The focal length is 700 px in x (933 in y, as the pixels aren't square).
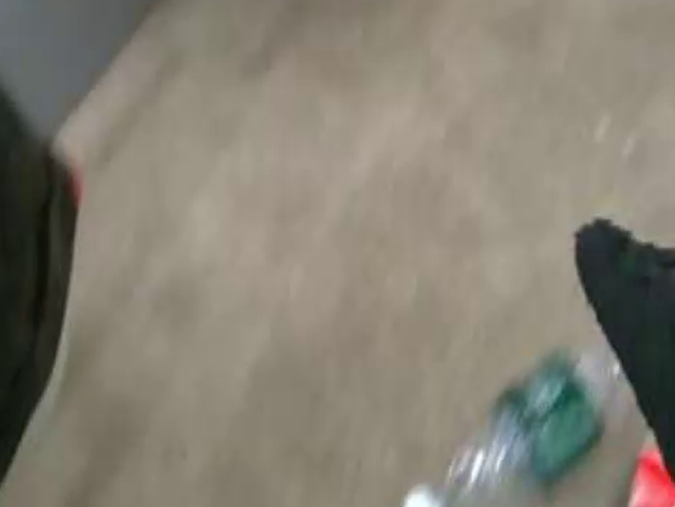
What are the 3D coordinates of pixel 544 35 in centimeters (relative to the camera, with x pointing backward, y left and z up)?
(-84.3, -23.2, 18.9)

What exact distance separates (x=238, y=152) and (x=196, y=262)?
0.436ft

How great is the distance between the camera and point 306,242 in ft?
2.407

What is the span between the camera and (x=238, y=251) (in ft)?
2.437

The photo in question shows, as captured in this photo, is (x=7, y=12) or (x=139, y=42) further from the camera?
(x=139, y=42)

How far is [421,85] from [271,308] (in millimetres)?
286

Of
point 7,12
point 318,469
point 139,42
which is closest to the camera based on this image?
point 318,469

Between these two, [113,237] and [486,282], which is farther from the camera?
[113,237]

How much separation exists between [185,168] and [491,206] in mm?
356

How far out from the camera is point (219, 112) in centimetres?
87.7

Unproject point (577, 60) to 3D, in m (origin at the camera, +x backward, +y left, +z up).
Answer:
(-0.810, -0.257, 0.159)

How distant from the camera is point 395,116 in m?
0.813

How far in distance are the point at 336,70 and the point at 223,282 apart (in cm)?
27.4

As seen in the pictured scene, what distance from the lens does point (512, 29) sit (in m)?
0.857

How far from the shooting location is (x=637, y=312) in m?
0.112

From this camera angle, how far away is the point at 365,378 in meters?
0.634

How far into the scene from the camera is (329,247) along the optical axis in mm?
726

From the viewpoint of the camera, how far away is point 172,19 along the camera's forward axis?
101.2 centimetres

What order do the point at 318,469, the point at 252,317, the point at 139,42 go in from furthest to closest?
1. the point at 139,42
2. the point at 252,317
3. the point at 318,469

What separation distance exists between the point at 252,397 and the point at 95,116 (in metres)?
0.446

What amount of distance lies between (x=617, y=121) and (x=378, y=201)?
243 mm

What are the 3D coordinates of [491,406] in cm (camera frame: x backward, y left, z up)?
(-60.2, -12.3, -9.4)

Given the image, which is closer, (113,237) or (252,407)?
(252,407)
